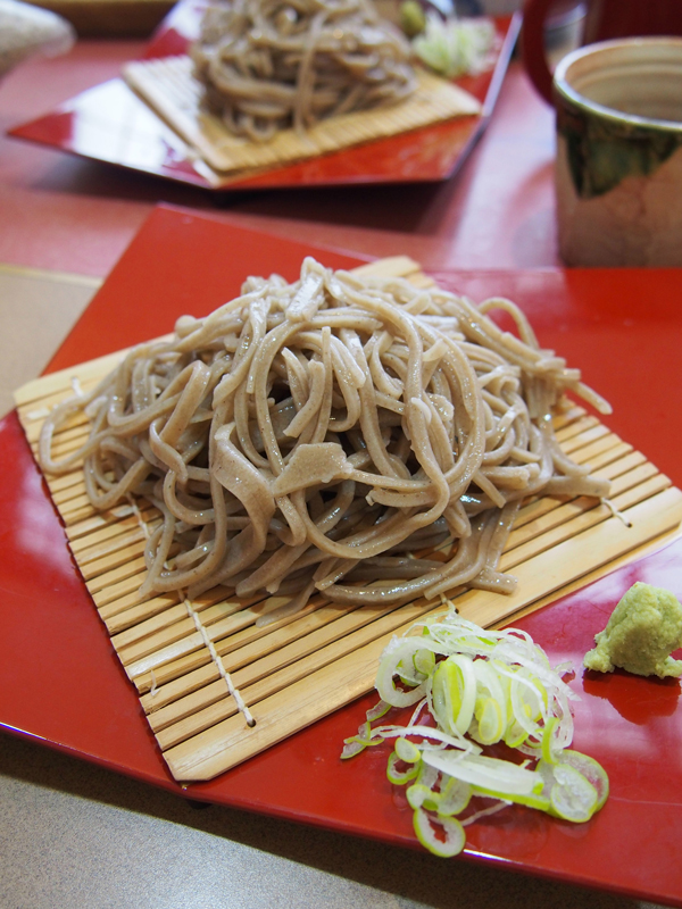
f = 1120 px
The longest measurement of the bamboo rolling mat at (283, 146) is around 17.6 cm.
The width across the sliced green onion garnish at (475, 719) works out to 5.0 cm.
